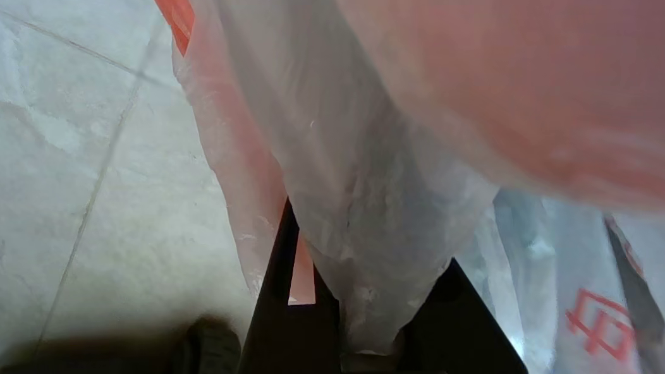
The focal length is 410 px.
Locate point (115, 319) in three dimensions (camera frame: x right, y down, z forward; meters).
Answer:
(-0.294, 0.181, 0.534)

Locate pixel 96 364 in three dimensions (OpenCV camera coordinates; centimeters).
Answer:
(-30.2, 22.7, 50.0)

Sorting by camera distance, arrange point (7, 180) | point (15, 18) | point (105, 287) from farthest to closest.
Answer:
point (105, 287)
point (7, 180)
point (15, 18)

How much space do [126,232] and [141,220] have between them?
2.7 cm

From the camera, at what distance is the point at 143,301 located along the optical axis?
0.519 metres

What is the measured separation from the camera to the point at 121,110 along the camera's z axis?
35.2 centimetres

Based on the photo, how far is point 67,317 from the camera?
1.695 feet

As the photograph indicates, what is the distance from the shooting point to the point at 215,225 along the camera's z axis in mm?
454

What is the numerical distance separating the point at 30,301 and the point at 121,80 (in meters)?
0.345

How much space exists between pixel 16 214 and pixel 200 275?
0.207m

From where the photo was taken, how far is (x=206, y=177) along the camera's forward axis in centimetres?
41.7

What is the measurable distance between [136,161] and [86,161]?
0.047 metres

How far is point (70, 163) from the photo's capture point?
0.378 m

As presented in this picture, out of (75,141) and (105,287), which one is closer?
(75,141)

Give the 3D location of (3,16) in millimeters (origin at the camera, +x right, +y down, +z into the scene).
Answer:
(-244, -127, 293)

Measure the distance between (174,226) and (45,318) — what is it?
0.248m

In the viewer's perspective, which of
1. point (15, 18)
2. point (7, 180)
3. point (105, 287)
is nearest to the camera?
point (15, 18)

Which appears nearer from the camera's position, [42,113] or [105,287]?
[42,113]

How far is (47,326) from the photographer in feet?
1.711

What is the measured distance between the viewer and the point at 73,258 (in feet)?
1.496

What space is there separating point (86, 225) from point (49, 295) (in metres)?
0.141

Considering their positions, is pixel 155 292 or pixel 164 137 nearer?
pixel 164 137

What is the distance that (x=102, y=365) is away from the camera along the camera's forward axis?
0.501 meters
